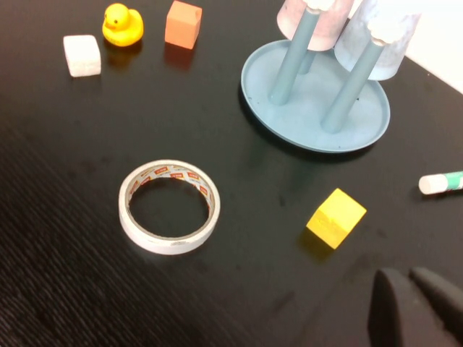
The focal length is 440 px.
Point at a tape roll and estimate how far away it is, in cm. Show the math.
Pixel: (160, 169)
Opposite edges: (119, 207), (220, 207)
Size in pixels = 220 − 119 = 101 px
Physical size ≈ 8.0 cm
Depth = focal length × physical size / size in pixels = 440 × 8.0 / 101 = 34.9 cm
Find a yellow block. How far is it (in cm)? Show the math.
Pixel: (340, 213)
Opposite edges: (320, 237), (352, 198)
Size in pixels = √((352 − 320)² + (237 − 198)²) = 50 px
Physical size ≈ 4.4 cm
Depth = focal length × physical size / size in pixels = 440 × 4.4 / 50 = 38.7 cm
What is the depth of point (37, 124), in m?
0.390
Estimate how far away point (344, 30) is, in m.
0.428
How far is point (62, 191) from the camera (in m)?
0.359
